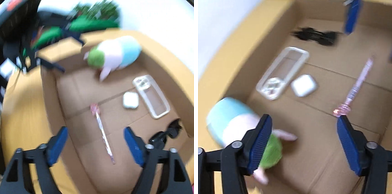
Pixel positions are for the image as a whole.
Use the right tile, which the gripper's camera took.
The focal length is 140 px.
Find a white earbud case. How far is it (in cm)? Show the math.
Pixel: (303, 85)
Edges: (293, 92), (314, 79)
Size in the image = sqrt((314 - 293)**2 + (92 - 79)**2) = 25 px
Real size ~ 5.3 cm
Distance = focal length * real size / size in the image = 140 * 5.3 / 25 = 29.7 cm
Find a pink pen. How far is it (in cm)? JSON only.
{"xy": [357, 85], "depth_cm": 27.0}
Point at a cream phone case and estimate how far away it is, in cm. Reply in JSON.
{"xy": [283, 72], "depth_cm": 35.7}
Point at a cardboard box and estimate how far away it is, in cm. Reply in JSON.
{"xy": [371, 17], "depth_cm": 30.6}
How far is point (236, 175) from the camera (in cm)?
5.0
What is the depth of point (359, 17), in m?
0.331
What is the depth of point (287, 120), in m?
0.293
